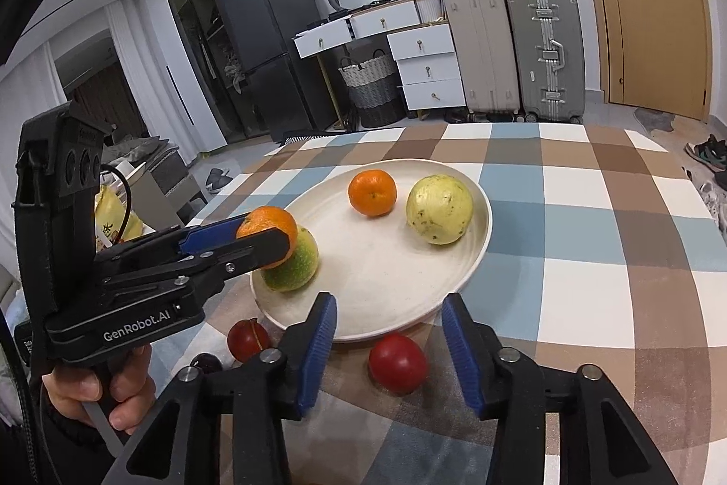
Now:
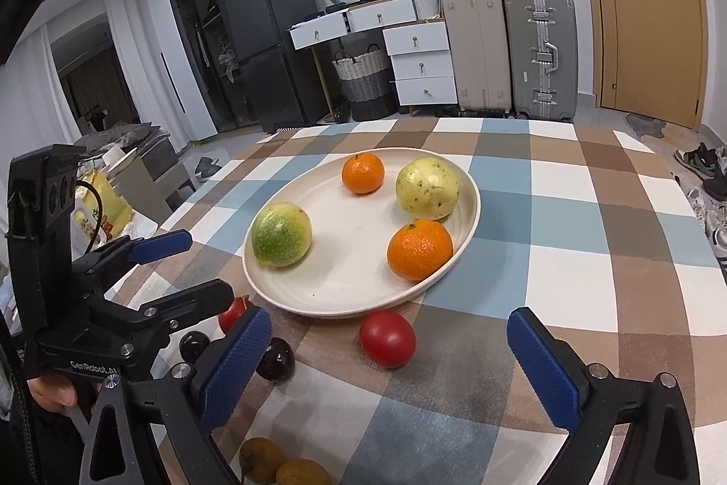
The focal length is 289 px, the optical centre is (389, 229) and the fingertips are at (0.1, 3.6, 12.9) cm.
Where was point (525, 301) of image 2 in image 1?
[540, 318]
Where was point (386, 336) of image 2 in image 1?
[397, 361]
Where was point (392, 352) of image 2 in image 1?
[402, 377]
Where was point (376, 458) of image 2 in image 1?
[387, 483]
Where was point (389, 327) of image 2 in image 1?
[399, 351]
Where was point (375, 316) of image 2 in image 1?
[385, 340]
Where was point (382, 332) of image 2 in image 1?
[392, 356]
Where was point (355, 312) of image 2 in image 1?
[365, 336]
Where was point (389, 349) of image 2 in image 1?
[399, 374]
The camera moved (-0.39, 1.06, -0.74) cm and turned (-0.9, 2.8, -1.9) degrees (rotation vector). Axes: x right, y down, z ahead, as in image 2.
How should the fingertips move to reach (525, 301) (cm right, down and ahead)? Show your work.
Match in image 1: (540, 318)
Lens distortion: too large to triangulate
Estimated depth ≈ 17.6 cm
Right of the camera ≈ 9.3 cm
Down from the camera ≈ 4.8 cm
Offset = (right, down, depth) - fingertips = (9.3, 4.8, 17.6) - (0.1, 3.6, 12.9) = (9.2, 1.2, 4.7) cm
Is that point where the fingertips would close? no
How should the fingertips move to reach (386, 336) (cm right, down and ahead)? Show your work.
Match in image 1: (397, 361)
Lens distortion: too large to triangulate
Estimated depth ≈ 15.1 cm
Right of the camera ≈ -0.1 cm
Down from the camera ≈ 5.9 cm
Offset = (right, down, depth) - fingertips = (-0.1, 5.9, 15.1) - (0.1, 3.6, 12.9) = (-0.2, 2.3, 2.2) cm
Is that point where the fingertips would close? no
